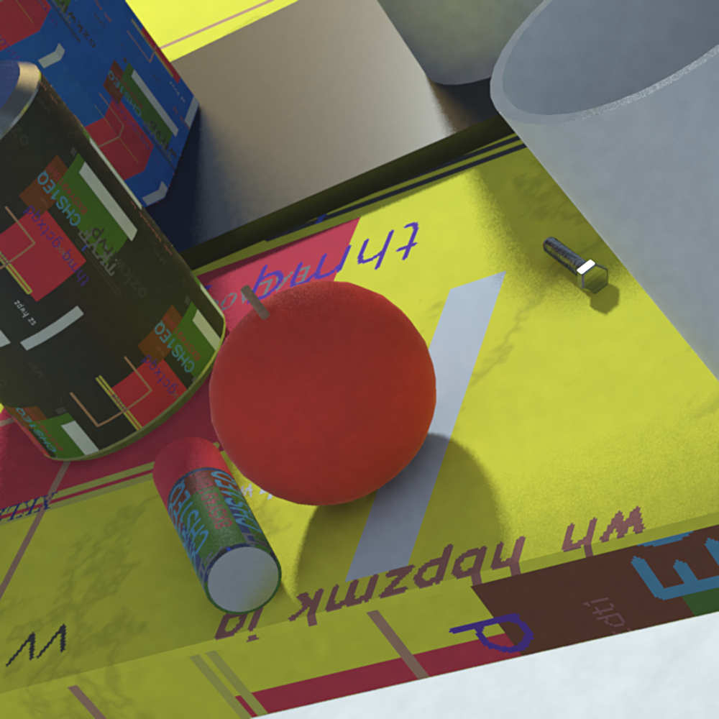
Tell me the distance between the camera and the battery at 216,526.
Answer:
around 23.7 inches
Tell me the distance between the camera and the bolt at 584,269.
Answer:
around 24.6 inches
Tell me the distance between the camera and the spot at pixel 142,180.
Answer:
around 32.4 inches
